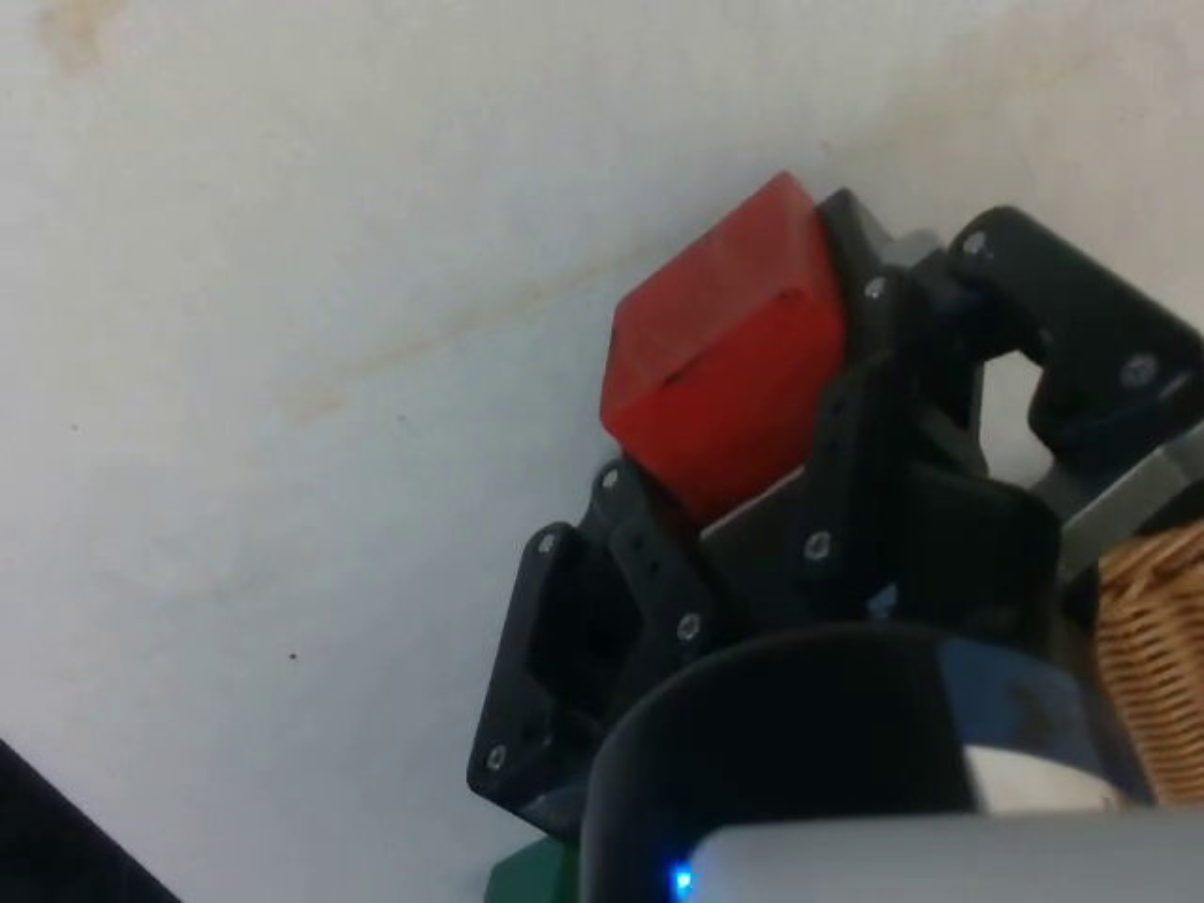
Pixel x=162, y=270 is 0.0 cm above the tabletop.
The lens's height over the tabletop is 29.1 cm.
